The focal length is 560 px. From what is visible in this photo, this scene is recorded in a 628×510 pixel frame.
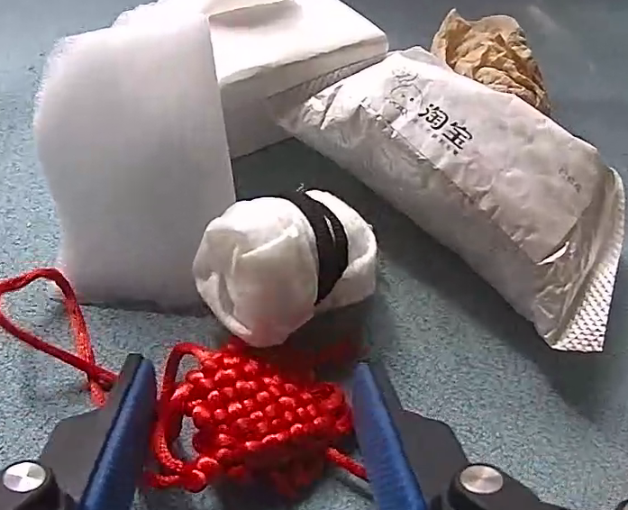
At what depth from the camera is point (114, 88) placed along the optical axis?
121mm

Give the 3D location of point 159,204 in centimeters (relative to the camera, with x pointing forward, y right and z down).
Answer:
(13.1, -3.7, -1.2)

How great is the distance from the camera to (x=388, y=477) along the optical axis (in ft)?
0.285

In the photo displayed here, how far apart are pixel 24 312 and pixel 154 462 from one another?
5.5cm

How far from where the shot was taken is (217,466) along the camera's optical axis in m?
0.109

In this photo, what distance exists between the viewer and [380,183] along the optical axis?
0.512 ft

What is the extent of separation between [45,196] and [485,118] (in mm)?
131

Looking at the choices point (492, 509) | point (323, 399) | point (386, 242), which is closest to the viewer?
point (492, 509)

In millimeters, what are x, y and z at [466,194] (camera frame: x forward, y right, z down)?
(141, 40, -16)

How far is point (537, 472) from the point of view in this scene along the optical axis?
12.6 cm

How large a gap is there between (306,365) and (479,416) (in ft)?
0.156

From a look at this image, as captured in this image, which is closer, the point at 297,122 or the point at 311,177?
the point at 297,122

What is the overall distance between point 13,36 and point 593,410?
267 mm

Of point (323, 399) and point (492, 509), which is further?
point (323, 399)

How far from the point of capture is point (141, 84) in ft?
0.401

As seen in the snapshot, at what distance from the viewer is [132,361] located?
0.110m

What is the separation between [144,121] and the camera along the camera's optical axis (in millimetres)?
125

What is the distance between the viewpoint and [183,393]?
11.9cm

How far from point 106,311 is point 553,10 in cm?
32.2

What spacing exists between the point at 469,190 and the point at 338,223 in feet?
0.122

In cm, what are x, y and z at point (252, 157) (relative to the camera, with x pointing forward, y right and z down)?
(18.0, -2.0, -3.2)

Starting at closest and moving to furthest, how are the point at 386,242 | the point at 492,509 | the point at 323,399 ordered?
the point at 492,509, the point at 323,399, the point at 386,242

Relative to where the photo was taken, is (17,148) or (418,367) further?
(17,148)
